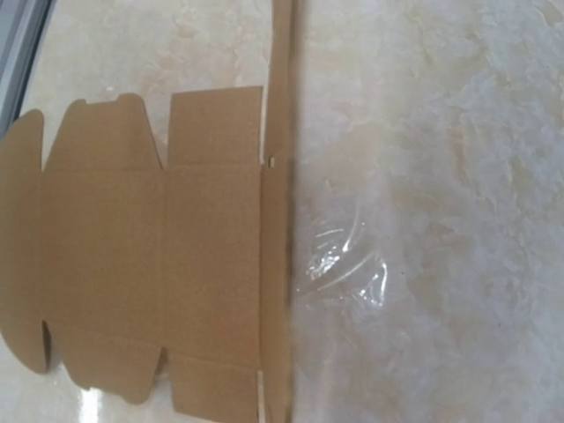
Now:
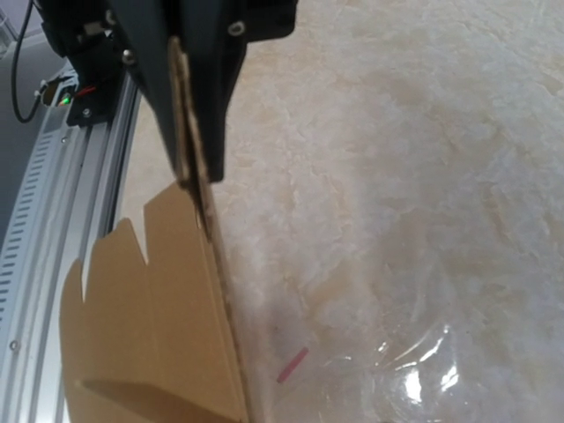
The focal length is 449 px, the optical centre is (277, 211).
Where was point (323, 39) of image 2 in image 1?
out of view
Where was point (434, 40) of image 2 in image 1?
out of view
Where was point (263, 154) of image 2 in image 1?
[208, 26]
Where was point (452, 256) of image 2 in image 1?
[402, 183]
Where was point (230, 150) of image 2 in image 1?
[171, 15]
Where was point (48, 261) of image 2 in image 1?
out of view
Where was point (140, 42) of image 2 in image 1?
moved
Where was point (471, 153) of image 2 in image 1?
[447, 70]
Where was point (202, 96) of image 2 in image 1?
moved
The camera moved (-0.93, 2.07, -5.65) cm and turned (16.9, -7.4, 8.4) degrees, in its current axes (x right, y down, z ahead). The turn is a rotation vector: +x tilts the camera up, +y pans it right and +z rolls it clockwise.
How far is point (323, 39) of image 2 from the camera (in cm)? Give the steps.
Same point in image 1: out of view, so can't triangulate
Estimated depth ≈ 58.8 cm
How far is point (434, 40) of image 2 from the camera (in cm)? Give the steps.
Same point in image 1: out of view, so can't triangulate
Estimated depth ≈ 55.1 cm
